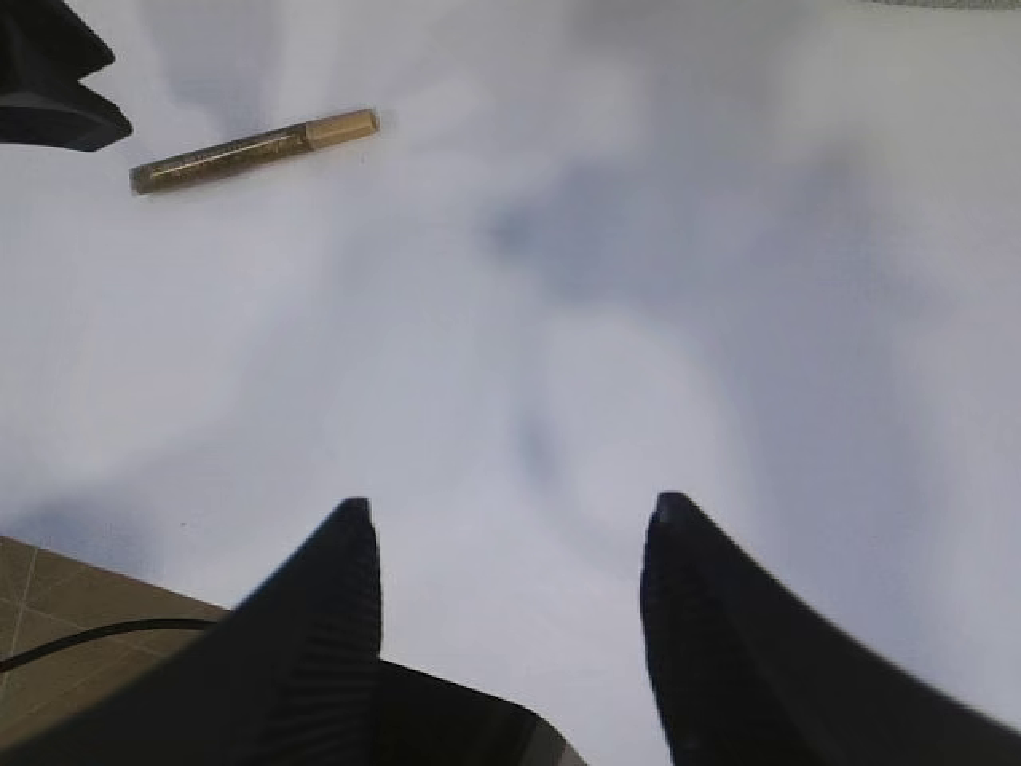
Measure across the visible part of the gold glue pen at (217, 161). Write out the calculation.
True span ≈ 13.0 cm
Opposite edges: (131, 184), (376, 120)
Apparent span = √((376 − 131)² + (184 − 120)²) = 253 px
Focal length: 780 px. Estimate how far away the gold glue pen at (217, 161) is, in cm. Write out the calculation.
Depth = focal length × true span ÷ apparent span = 780 × 13.0 ÷ 253 = 40.1 cm
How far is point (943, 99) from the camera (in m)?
0.342
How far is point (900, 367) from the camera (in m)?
0.339
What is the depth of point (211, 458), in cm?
39.2
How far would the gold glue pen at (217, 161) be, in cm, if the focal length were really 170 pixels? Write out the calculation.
Depth = focal length × true span ÷ apparent span = 170 × 13.0 ÷ 253 = 8.7 cm
